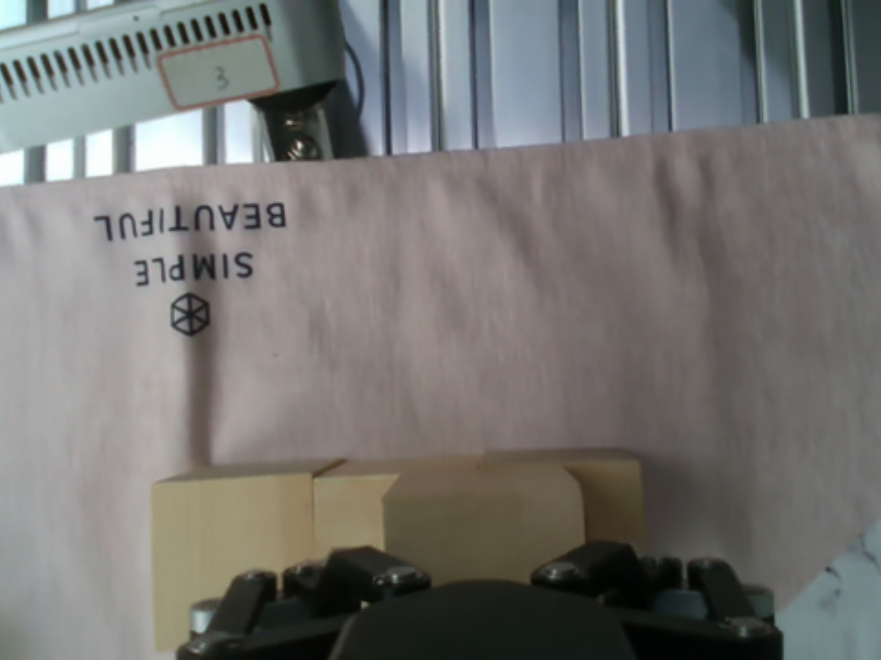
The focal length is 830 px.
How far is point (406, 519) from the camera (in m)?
0.207
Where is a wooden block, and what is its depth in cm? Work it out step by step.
Pixel: (235, 510)
Opposite edges: (153, 561), (312, 550)
Size in the image = sqrt((312 - 153)^2 + (561 - 550)^2) = 159 px
Actual size: about 5.8 cm
Distance from the camera = focal length * actual size / size in the image = 830 * 5.8 / 159 = 30.3 cm
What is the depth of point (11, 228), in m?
0.363
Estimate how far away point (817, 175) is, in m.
0.364
